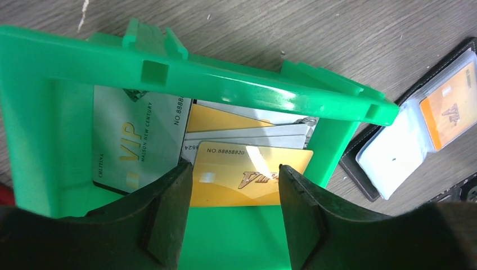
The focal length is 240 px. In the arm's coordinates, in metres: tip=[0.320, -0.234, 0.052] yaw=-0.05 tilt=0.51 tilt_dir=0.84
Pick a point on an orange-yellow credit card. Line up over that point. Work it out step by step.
Orange-yellow credit card: at (235, 168)
Going straight down, the gripper lands at: (230, 159)
Gap right in the picture ≈ 0.004 m
Gap up in the picture ≈ -0.009 m
Picture right, in the arm's axes = (cos(yaw), sin(yaw)) = (cos(-0.05), sin(-0.05)) = (0.999, -0.050)
Picture up, in the arm's axes = (-sin(yaw), cos(yaw)) = (0.050, 0.999)
Move = gap right * picture right + gap up * picture up = 0.004 * (0.999, -0.050) + (-0.009) * (0.050, 0.999) = (0.004, -0.009) m
New position = tip + move = (0.320, -0.234) + (0.004, -0.009) = (0.324, -0.243) m
Distance to move = sqrt(0.004^2 + (-0.009)^2) = 0.010 m
Lined up already (within 0.02 m)? 0.010 < 0.02, so yes
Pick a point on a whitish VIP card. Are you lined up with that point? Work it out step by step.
Whitish VIP card: at (139, 117)
Going straight down, the gripper lands at: (230, 159)
Gap right in the picture ≈ -0.049 m
Gap up in the picture ≈ 0.034 m
Picture right, in the arm's axes = (cos(yaw), sin(yaw)) = (cos(-0.05), sin(-0.05)) = (0.999, -0.050)
Picture up, in the arm's axes = (-sin(yaw), cos(yaw)) = (0.050, 0.999)
Move = gap right * picture right + gap up * picture up = -0.049 * (0.999, -0.050) + 0.034 * (0.050, 0.999) = (-0.047, 0.036) m
New position = tip + move = (0.320, -0.234) + (-0.047, 0.036) = (0.273, -0.198) m
Distance to move = sqrt((-0.047)^2 + 0.036^2) = 0.059 m
Lined up (within 0.02 m)? 0.059 >= 0.02, so no
